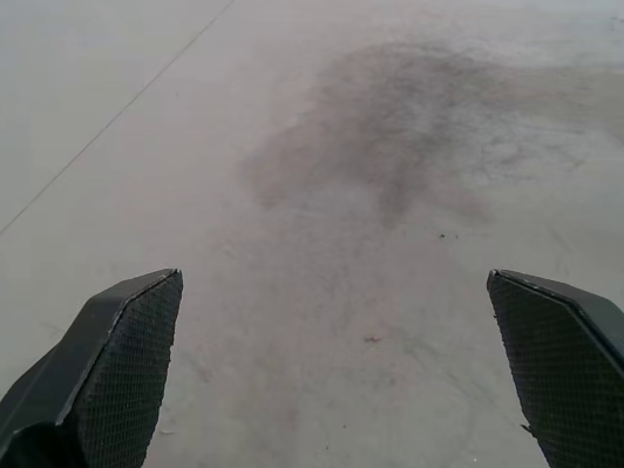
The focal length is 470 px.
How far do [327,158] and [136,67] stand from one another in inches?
8.73

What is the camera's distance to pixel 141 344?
3.10 inches

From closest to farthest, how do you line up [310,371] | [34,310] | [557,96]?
[310,371] → [34,310] → [557,96]

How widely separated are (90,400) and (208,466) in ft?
0.441

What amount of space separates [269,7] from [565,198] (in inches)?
13.81

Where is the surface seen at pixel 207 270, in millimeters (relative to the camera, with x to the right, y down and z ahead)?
(-55, 19, 242)

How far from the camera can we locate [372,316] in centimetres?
21.8

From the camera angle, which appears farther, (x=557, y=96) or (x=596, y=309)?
(x=557, y=96)

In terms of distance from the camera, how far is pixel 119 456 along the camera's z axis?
67 millimetres

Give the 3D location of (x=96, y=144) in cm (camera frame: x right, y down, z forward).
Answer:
(-15.6, -6.5, 32.9)

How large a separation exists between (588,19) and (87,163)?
0.424 m

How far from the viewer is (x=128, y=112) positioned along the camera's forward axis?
1.169ft

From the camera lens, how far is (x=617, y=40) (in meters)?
0.376

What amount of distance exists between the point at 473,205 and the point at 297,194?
10.0cm

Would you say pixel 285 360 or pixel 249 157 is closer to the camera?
pixel 285 360

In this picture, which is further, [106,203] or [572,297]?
[106,203]

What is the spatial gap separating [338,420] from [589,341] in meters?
0.133

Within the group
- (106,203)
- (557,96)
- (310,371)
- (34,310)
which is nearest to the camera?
(310,371)

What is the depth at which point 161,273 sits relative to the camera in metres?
0.098

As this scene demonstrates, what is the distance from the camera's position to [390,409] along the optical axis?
0.188m

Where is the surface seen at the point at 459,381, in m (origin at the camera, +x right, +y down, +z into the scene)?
(0.061, 0.062, 0.193)

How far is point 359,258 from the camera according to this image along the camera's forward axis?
242 mm

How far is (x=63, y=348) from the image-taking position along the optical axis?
0.215ft
